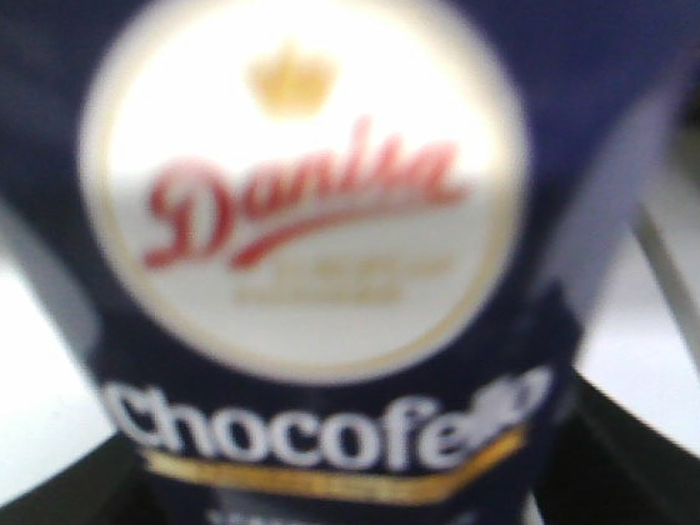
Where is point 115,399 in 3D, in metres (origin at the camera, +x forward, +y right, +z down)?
(0.064, -0.024, 0.014)

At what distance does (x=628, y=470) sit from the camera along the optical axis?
0.082 metres

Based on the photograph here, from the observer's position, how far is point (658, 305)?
178mm

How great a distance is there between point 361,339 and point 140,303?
18 mm

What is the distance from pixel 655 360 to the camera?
16.5 centimetres

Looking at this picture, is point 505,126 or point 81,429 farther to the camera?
point 81,429

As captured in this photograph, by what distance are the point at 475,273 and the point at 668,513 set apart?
4.6cm

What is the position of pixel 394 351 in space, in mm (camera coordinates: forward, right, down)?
(49, 4, 7)

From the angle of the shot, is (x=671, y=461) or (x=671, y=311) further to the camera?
(x=671, y=311)

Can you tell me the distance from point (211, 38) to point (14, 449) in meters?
0.157

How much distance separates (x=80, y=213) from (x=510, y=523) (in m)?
0.056

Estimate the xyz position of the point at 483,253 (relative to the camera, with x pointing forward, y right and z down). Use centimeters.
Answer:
(4.6, 1.0, -0.1)

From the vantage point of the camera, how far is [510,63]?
0.130 ft

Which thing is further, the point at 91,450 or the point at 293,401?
the point at 91,450

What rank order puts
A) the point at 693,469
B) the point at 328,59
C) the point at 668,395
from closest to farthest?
the point at 328,59
the point at 693,469
the point at 668,395

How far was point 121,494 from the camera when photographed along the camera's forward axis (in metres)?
0.078

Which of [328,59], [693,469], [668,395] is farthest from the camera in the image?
[668,395]

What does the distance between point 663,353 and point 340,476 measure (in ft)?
0.455

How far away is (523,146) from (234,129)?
20 mm

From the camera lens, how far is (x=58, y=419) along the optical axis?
168 millimetres

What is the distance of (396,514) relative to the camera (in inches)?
2.41

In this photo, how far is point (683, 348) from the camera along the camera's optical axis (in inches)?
6.53

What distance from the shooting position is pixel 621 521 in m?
0.083
